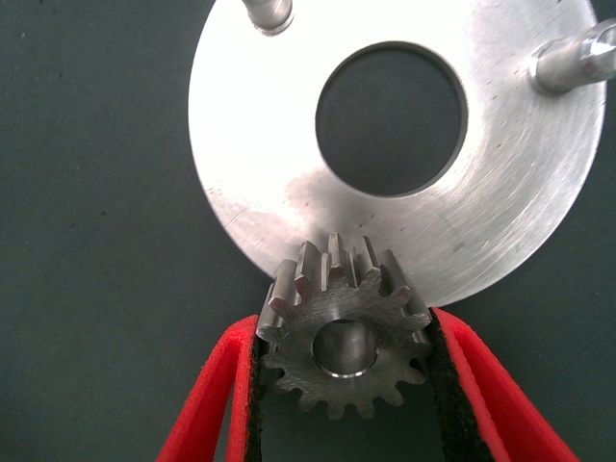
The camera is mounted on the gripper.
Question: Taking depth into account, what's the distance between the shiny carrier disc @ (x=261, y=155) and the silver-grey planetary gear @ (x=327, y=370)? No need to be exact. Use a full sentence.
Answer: The shiny carrier disc @ (x=261, y=155) and the silver-grey planetary gear @ (x=327, y=370) sit about 3in from each other.

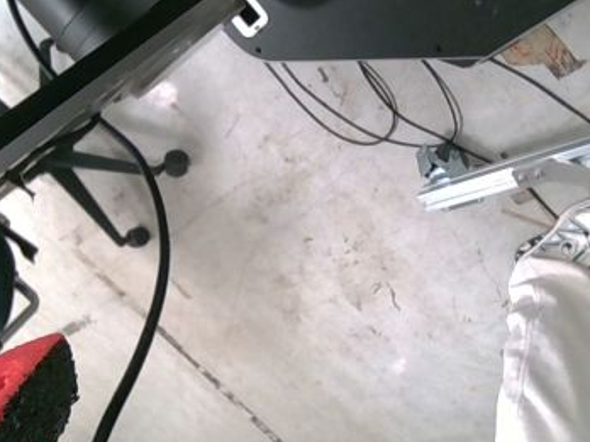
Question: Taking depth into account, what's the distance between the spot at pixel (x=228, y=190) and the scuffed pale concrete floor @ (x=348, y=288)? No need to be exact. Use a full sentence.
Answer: The spot at pixel (x=228, y=190) and the scuffed pale concrete floor @ (x=348, y=288) sit about 17in from each other.

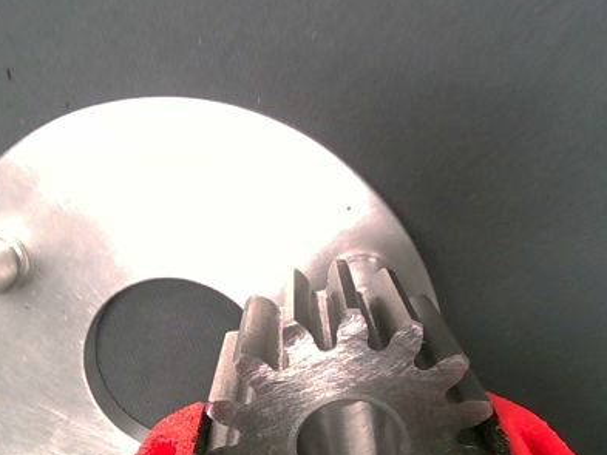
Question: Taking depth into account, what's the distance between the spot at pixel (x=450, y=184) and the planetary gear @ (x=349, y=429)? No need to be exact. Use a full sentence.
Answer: The spot at pixel (x=450, y=184) and the planetary gear @ (x=349, y=429) sit about 3in from each other.

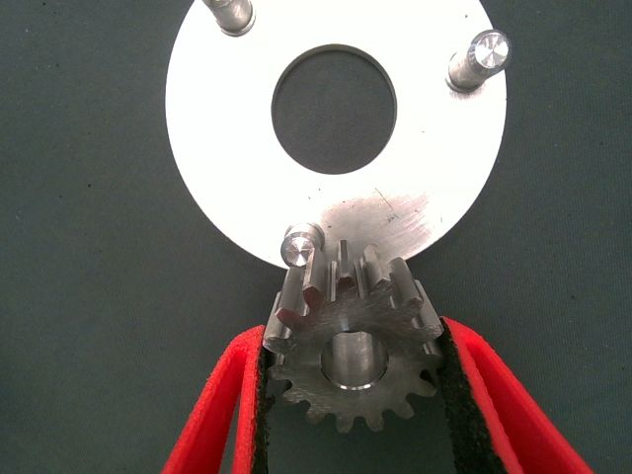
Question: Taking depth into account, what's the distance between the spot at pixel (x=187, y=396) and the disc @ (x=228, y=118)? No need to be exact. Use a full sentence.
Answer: The spot at pixel (x=187, y=396) and the disc @ (x=228, y=118) sit about 5in from each other.

